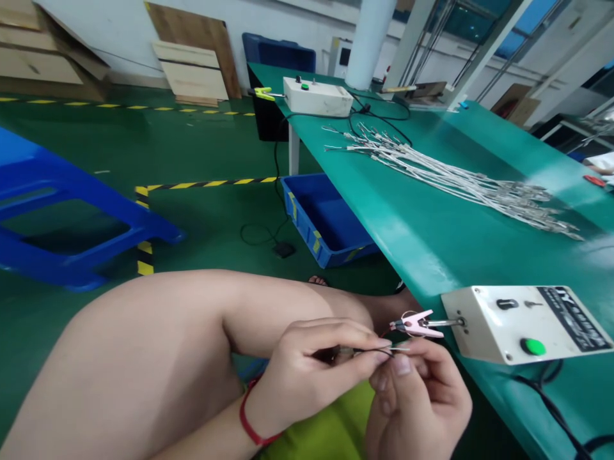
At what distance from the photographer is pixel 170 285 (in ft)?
0.948

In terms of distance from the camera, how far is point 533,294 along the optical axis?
18.0 centimetres

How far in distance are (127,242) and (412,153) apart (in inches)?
42.28

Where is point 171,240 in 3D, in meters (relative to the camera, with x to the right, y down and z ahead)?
(-0.582, 0.061, 1.093)

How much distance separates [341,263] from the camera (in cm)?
98.3

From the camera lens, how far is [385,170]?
1.331 feet

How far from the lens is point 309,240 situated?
102.6 centimetres

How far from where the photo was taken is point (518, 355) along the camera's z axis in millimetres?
143

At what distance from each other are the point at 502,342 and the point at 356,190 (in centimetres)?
33.2

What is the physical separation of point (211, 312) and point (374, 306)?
25.1 cm

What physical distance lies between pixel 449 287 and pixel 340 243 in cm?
82.2

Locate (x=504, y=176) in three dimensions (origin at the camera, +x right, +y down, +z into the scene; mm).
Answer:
(960, -357, 781)

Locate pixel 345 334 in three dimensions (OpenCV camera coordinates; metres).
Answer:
(0.033, 0.116, 0.167)

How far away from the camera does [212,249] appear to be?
1089mm

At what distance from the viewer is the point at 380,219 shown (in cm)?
32.2

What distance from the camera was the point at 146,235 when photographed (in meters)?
0.989

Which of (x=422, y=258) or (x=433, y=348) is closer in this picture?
(x=433, y=348)

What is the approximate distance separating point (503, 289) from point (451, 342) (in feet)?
0.338

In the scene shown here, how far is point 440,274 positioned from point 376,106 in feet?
2.538
